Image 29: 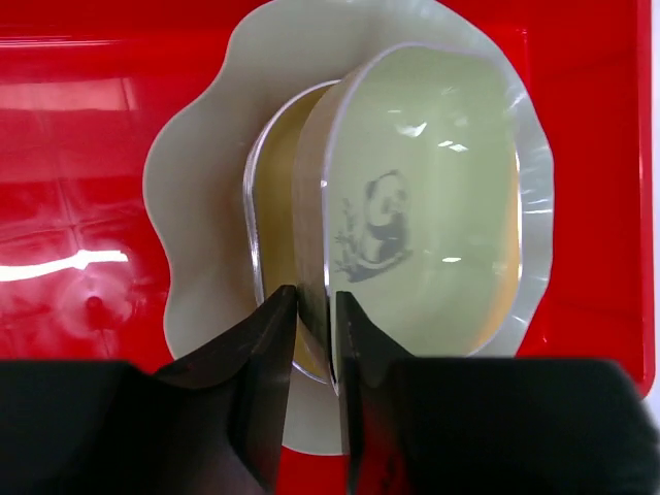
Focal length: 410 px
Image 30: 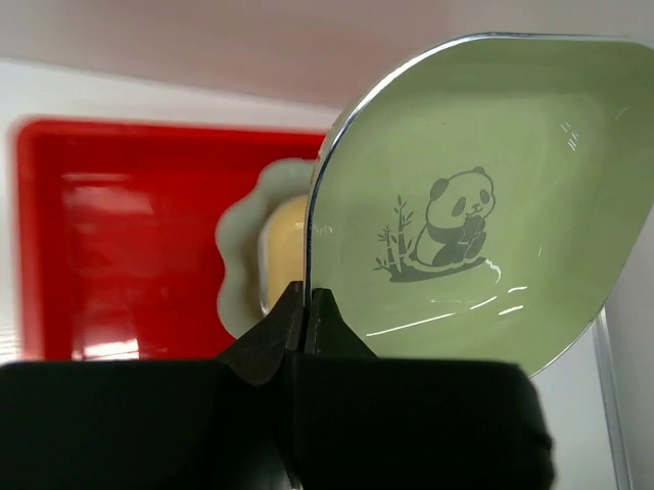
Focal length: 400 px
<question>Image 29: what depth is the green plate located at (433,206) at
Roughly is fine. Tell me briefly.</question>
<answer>The green plate located at (433,206) sits about 222 mm away.</answer>
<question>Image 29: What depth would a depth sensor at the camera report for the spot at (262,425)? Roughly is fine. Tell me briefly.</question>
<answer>Roughly 99 mm from the viewpoint.</answer>
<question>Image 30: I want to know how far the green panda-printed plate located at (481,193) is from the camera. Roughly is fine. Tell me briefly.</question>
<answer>Somewhere near 169 mm.</answer>
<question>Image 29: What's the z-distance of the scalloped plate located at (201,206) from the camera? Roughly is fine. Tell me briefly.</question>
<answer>Its depth is about 164 mm.</answer>
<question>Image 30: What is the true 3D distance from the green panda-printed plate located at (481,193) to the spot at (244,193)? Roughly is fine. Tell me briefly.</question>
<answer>That's roughly 296 mm.</answer>
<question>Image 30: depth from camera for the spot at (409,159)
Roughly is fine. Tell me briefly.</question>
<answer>I'd estimate 148 mm.</answer>
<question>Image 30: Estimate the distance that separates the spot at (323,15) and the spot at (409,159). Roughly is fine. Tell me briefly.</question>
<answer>Roughly 230 mm in a straight line.</answer>
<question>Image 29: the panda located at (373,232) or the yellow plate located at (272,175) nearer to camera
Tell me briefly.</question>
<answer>It looks like the yellow plate is nearer.</answer>
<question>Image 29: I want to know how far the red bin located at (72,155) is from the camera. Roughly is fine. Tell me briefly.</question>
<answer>I'd say 195 mm.</answer>
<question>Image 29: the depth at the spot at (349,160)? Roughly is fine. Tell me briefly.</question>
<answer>Roughly 193 mm.</answer>
